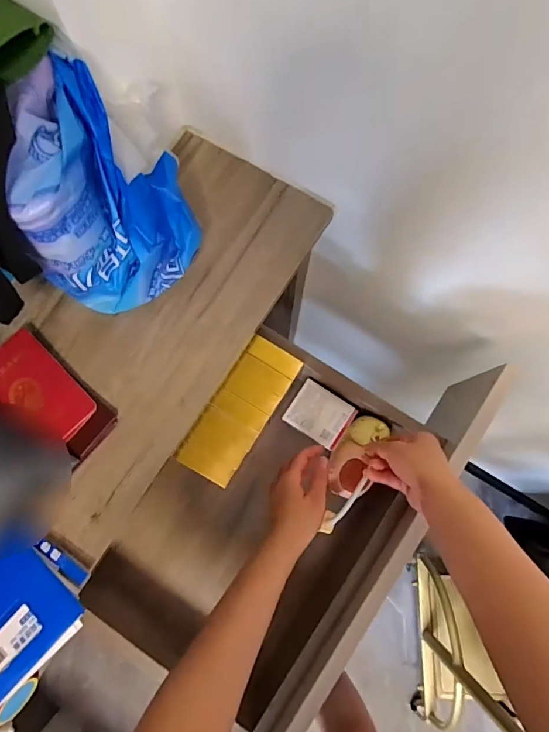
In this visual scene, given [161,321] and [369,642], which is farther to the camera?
[369,642]

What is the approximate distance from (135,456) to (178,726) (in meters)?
0.253

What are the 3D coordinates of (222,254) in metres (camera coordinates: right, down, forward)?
(-0.062, -0.128, 0.504)

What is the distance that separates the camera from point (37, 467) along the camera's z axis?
445 mm

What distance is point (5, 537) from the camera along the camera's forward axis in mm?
413

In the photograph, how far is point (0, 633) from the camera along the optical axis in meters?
0.393

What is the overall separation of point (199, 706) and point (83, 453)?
0.268m

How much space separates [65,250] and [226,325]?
187 millimetres

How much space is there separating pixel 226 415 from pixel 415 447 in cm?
22.0

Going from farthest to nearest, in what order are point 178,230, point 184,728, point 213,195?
point 213,195 → point 178,230 → point 184,728

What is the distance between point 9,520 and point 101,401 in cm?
15.5

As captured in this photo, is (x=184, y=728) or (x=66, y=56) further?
(x=66, y=56)

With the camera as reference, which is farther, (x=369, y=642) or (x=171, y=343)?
(x=369, y=642)

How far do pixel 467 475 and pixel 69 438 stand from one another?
40.99 inches

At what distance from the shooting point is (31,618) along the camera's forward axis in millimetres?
399

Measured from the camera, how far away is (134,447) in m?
0.465

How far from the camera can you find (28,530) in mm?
424

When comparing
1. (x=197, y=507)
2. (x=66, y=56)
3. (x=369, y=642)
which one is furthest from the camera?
(x=369, y=642)

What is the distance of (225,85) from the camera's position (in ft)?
1.514

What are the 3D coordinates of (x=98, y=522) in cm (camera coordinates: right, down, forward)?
(-19.5, 17.3, 44.6)

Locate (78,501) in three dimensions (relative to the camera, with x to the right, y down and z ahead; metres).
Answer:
(-0.216, 0.149, 0.446)

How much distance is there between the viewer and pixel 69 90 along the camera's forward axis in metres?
0.351

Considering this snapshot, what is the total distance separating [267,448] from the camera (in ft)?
2.020
